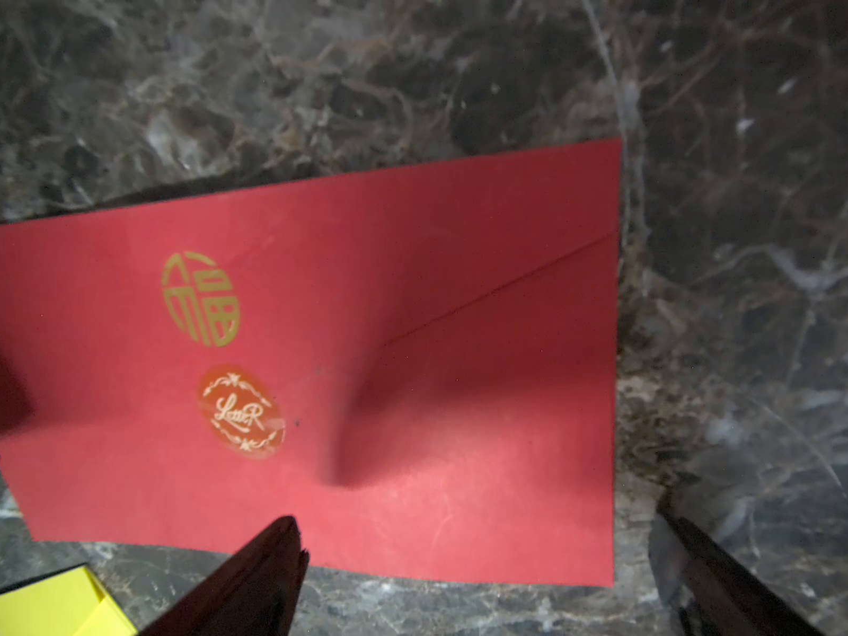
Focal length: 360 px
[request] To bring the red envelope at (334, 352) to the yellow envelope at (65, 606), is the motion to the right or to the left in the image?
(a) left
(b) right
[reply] a
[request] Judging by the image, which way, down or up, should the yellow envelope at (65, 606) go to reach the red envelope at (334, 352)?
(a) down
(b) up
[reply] b
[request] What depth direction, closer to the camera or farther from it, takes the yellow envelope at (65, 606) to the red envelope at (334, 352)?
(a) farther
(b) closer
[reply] b
